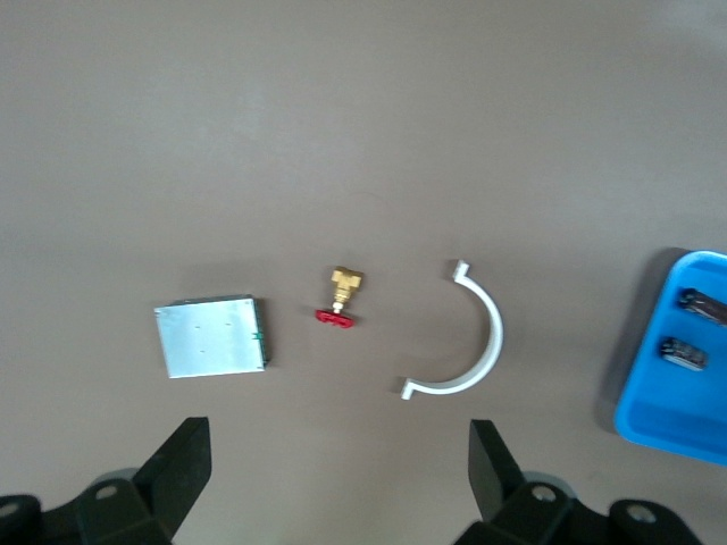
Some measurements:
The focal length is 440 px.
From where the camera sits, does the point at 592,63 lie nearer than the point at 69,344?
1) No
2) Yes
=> 2
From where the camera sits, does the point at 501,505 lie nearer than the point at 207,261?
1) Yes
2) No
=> 1
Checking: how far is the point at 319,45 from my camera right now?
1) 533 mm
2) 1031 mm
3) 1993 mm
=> 1
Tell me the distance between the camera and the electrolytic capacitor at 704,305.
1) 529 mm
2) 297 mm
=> 1
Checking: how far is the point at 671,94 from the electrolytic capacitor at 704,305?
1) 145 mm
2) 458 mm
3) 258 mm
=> 3
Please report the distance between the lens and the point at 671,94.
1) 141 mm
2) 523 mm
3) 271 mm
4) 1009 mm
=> 2
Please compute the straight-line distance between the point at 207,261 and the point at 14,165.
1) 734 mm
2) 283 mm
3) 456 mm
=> 2
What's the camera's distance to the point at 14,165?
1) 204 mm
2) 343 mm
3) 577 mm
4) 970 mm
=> 3
